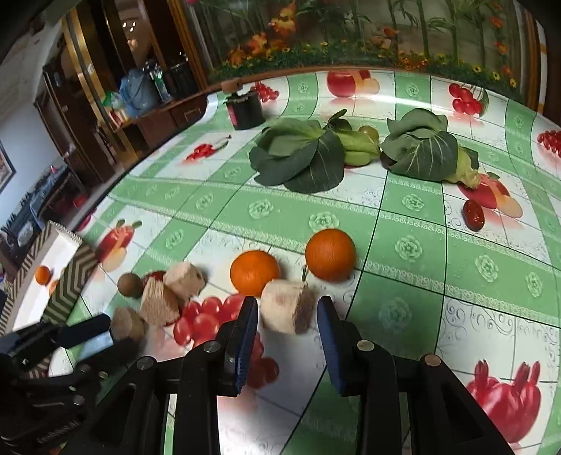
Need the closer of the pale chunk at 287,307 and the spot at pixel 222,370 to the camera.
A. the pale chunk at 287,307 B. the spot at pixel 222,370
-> B
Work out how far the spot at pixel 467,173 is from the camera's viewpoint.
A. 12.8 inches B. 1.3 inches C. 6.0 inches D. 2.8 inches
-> C
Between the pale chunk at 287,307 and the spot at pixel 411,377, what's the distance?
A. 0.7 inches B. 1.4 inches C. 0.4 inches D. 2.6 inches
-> D
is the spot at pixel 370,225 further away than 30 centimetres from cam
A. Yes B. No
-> B
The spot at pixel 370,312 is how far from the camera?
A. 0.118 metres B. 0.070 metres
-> A
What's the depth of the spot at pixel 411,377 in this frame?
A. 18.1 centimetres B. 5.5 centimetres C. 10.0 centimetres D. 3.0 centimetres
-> B
